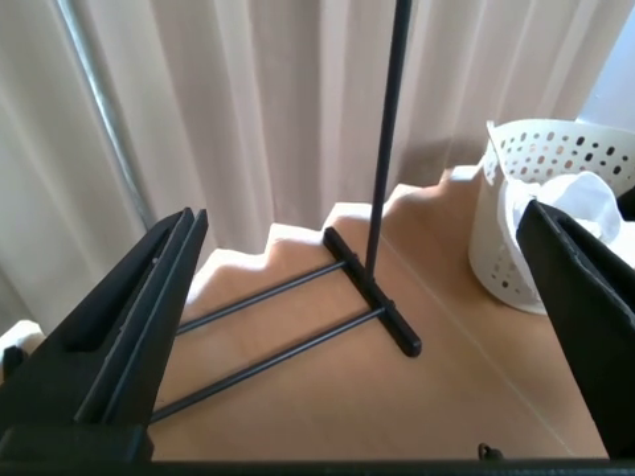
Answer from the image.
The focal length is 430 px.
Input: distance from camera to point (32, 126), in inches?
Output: Approximately 27.6 in
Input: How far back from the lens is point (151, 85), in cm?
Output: Approximately 72.3 cm
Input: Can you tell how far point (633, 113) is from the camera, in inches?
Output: Approximately 50.1 in
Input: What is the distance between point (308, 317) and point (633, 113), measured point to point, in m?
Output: Approximately 1.155 m
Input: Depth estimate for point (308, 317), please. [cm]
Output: Approximately 101.3 cm
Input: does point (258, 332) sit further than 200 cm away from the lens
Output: Nope
